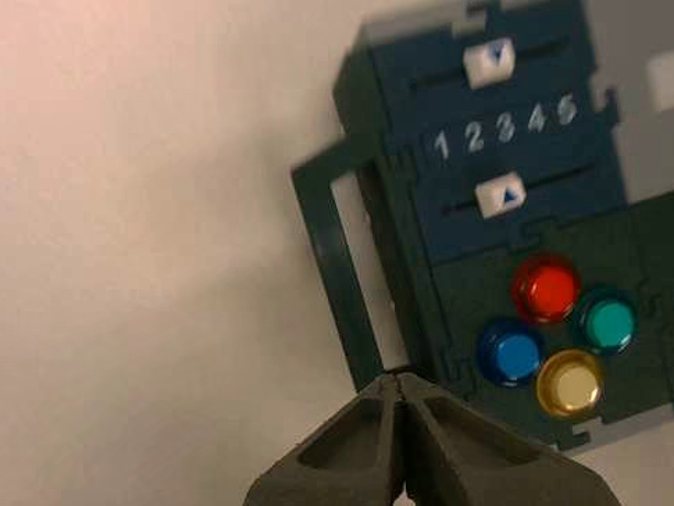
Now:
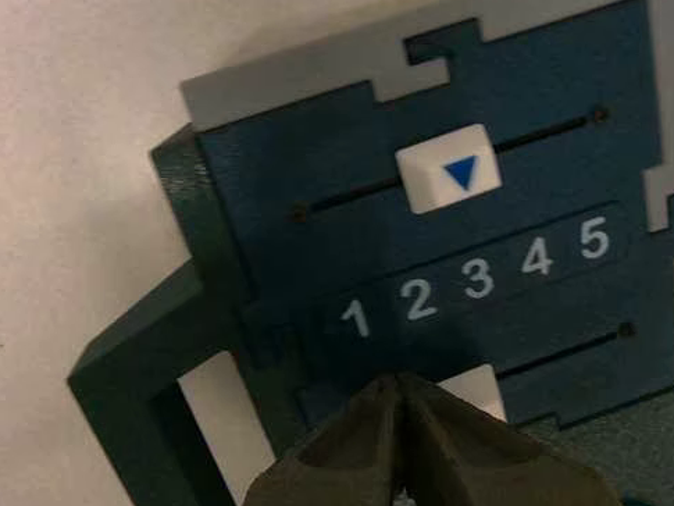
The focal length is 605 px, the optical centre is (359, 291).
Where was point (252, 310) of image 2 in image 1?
[389, 136]
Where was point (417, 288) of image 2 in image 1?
[474, 128]
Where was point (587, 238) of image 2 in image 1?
[563, 108]
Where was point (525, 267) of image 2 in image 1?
[531, 122]
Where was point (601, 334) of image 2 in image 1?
[576, 168]
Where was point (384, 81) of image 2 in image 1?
[457, 24]
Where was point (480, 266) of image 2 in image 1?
[507, 117]
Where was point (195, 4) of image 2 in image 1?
[338, 29]
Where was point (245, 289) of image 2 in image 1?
[386, 124]
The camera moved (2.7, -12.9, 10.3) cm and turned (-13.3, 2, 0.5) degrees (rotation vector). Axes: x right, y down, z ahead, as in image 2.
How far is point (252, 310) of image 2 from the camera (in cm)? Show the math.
In image 1: (389, 136)
Lens distortion: small
Corrected for the turn = (389, 136) rotated by (13.3, -2, -0.5) degrees = (367, -26)
Parallax in y = -26 - 310 = -336 px
Pixels from centre = -26 - 291 = -317 px
Depth = (focal length · move down - pixels from centre · move ahead) / parallax = (605 · (-12.9) - (-317) · 10.3) / (-336) = (-7804.5 - (-3265.1)) / (-336) = -4539.4 / (-336) = 13.5 cm
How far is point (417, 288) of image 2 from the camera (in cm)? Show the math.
In image 1: (474, 128)
Lens distortion: small
Corrected for the turn = (474, 128) rotated by (13.3, -2, -0.5) degrees = (460, -35)
Parallax in y = -35 - 288 = -323 px
Pixels from centre = -35 - 291 = -326 px
Depth = (focal length · move down - pixels from centre · move ahead) / parallax = (605 · (-12.9) - (-326) · 10.3) / (-323) = (-7804.5 - (-3357.8)) / (-323) = -4446.7 / (-323) = 13.8 cm
